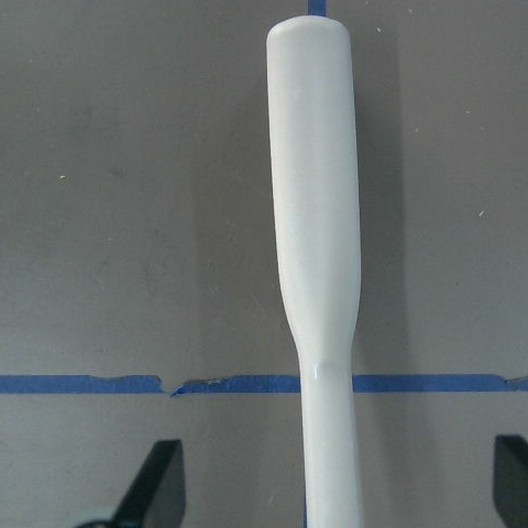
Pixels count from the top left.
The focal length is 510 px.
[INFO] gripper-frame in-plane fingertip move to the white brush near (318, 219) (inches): left: 0.1, up: 2.8
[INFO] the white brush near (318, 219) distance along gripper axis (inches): 3.0
